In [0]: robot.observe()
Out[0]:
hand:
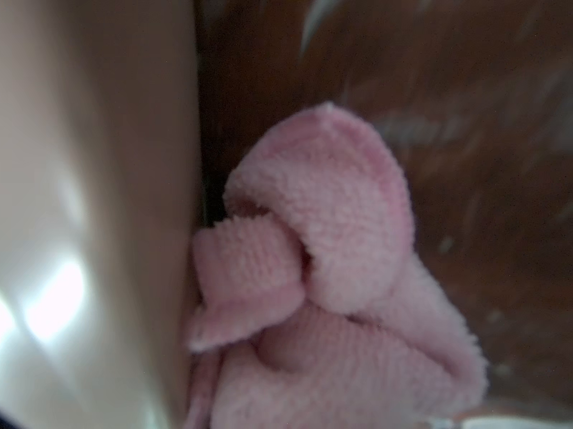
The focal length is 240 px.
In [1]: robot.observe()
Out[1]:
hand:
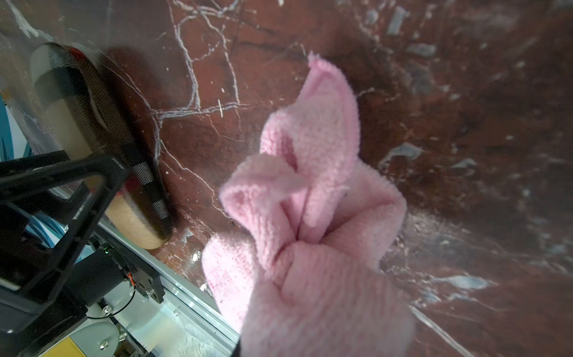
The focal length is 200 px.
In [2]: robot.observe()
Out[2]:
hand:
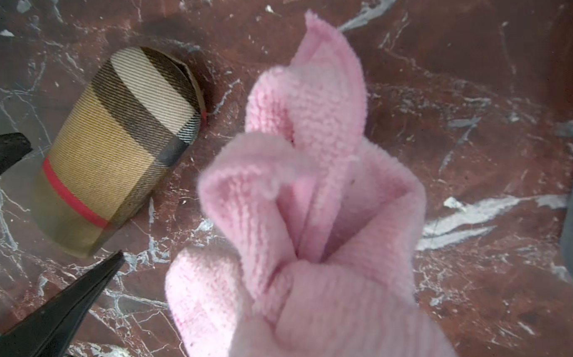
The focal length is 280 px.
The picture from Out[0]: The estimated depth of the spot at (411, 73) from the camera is 4.8 cm.
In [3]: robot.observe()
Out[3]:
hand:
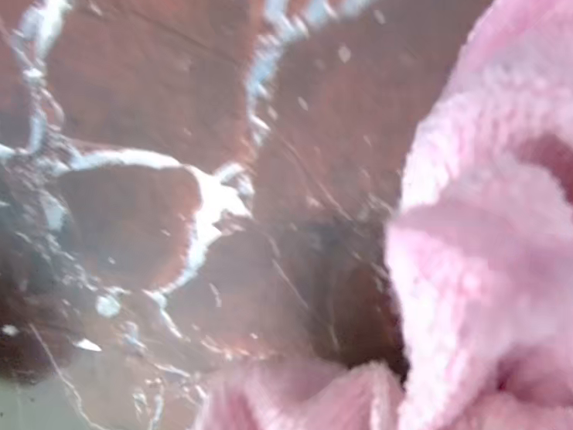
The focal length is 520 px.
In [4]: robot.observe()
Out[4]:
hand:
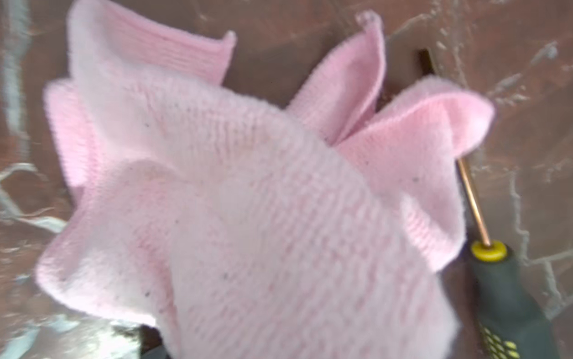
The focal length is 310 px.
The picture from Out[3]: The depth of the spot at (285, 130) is 11.8 cm.
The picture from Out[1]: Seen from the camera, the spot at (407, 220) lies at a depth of 9.1 cm.
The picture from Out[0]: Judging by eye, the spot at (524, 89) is 4.3 cm from the camera.
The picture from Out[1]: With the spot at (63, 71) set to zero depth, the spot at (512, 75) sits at -7.1 cm.
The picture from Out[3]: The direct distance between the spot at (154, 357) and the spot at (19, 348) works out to 8.7 cm.
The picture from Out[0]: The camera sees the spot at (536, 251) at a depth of 5.2 cm.
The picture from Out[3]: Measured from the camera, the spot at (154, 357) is 18.9 cm away.
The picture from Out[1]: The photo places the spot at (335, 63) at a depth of 8.0 cm.
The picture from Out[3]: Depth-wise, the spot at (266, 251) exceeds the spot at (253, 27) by 2.3 cm.
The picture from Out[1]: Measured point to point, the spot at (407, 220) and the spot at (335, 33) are 8.0 cm apart.
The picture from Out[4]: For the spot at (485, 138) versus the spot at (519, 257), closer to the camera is the spot at (485, 138).
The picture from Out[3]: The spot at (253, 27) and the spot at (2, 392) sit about 23.2 cm from each other.
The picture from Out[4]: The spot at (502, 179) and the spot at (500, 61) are 5.6 cm apart.
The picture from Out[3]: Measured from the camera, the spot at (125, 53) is 14.1 cm away.
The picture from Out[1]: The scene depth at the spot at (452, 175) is 7.6 cm.
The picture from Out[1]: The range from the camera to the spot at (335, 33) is 7.6 cm.
